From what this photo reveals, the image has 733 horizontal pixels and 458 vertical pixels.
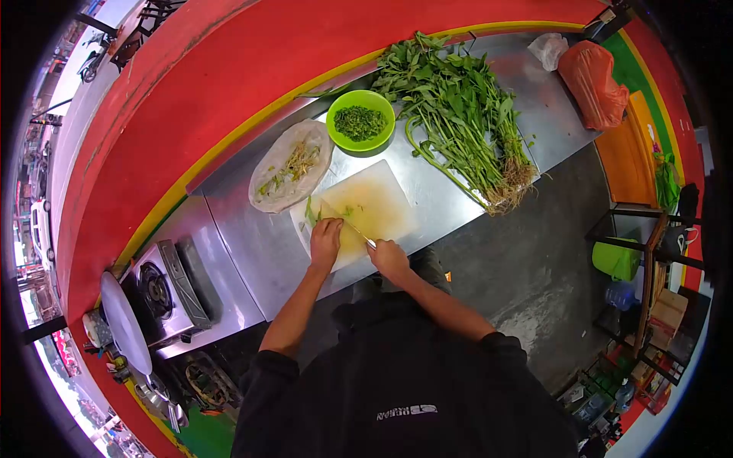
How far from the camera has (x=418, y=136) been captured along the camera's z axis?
1.941 feet

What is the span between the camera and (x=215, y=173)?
61.7 cm

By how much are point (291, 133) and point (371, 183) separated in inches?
9.93

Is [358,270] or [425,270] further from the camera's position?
[425,270]

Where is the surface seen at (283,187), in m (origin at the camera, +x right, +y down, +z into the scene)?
(-0.221, -0.116, 0.611)

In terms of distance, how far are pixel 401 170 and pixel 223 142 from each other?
1.614 feet

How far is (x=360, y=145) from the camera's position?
0.59 metres

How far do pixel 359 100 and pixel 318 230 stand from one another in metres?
0.37

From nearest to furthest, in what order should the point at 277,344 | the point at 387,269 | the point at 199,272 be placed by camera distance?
the point at 277,344, the point at 387,269, the point at 199,272

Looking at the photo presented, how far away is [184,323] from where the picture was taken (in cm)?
57.2

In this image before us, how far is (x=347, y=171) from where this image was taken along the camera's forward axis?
618 mm

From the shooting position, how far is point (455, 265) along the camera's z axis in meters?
1.42

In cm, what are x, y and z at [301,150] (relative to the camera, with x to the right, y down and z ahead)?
(-16.6, -21.2, 58.5)

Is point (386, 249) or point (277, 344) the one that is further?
point (386, 249)

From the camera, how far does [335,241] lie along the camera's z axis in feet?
1.87

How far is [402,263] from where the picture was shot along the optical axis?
512 millimetres

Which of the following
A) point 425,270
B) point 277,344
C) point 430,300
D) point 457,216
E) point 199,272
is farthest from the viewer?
point 425,270

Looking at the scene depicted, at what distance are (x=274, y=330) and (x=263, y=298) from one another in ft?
0.92

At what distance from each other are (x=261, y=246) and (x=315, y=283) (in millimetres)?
254

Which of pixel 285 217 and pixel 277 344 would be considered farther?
pixel 285 217

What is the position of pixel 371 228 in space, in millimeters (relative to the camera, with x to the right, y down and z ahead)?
(20, -3, 613)

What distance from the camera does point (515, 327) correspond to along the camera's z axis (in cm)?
143.9

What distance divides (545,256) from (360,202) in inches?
63.03
